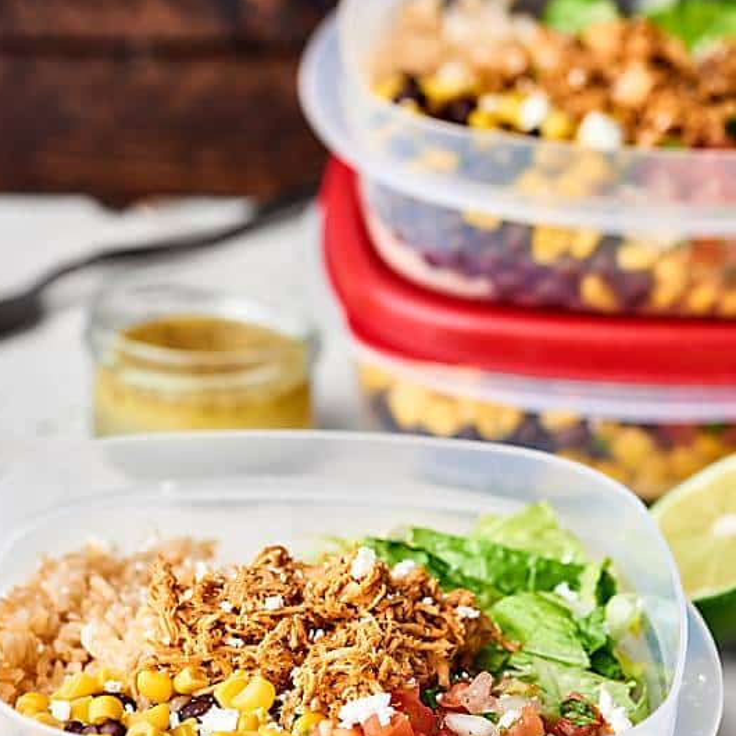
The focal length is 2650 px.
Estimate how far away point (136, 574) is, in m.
0.641
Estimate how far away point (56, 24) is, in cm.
106.5
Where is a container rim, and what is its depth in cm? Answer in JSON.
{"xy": [315, 436], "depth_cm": 67.0}
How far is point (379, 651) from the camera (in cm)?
57.7
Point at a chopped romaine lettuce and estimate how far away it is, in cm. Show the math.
Location: (496, 563)
Edges: (411, 543), (578, 583)
Size in the image = √((578 − 411)² + (583 − 543)²) = 172 px
True size ≈ 4.2 cm
Distance = focal length × true size / size in the image = 2650 × 4.2 / 172 = 64.7 cm
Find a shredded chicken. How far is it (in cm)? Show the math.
Location: (313, 626)
Edges: (154, 618), (490, 638)
Size in the image = √((490 − 154)² + (638 − 618)²) = 337 px
True size ≈ 7.5 cm
Distance = focal length × true size / size in the image = 2650 × 7.5 / 337 = 59.0 cm
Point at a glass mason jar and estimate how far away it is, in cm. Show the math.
Location: (196, 358)
Edges: (88, 342), (310, 375)
Size in the image = √((310 − 88)² + (375 − 342)²) = 224 px
True size ≈ 6.5 cm
Distance = focal length × true size / size in the image = 2650 × 6.5 / 224 = 76.9 cm
